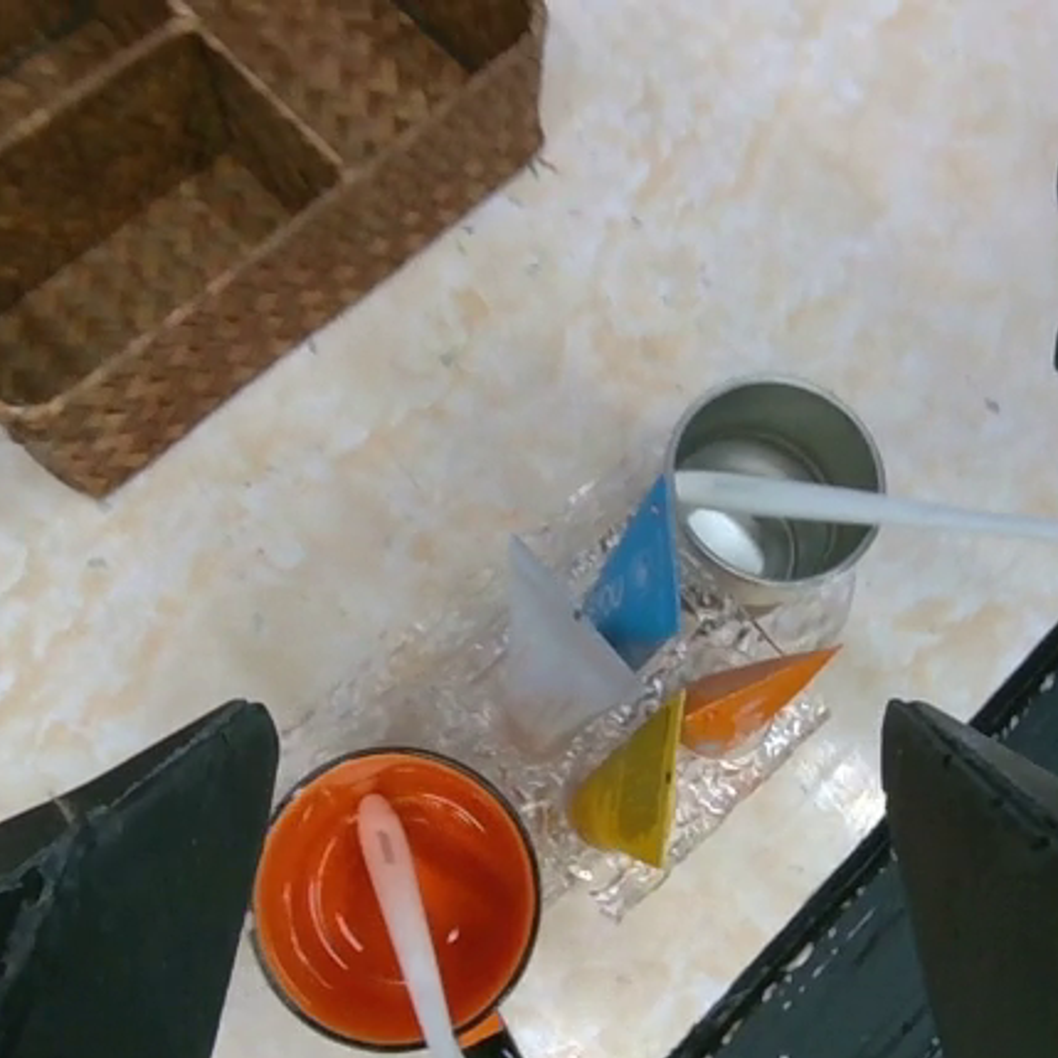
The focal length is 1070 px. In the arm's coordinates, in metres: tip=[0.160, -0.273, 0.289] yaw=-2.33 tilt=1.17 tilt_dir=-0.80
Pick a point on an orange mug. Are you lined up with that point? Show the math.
Orange mug: pixel (321, 938)
Spot straight below the gripper: (524, 834)
Gap right in the image: about -0.063 m
Gap up in the image: about -0.031 m
Image right, in the arm's axes = (cos(yaw), sin(yaw)) = (cos(-2.33), sin(-2.33)) = (-0.688, -0.725)
Image up, in the arm's axes = (-sin(yaw), cos(yaw)) = (0.725, -0.688)
Move = gap right * image right + gap up * image up = -0.063 * (-0.688, -0.725) + (-0.031) * (0.725, -0.688) = (0.021, 0.067) m
Target = tip + move = (0.160, -0.273) + (0.021, 0.067) = (0.181, -0.206) m
Distance to move = sqrt(0.021^2 + 0.067^2) = 0.070 m
Lined up (within 0.02 m)? 0.070 >= 0.02, so no
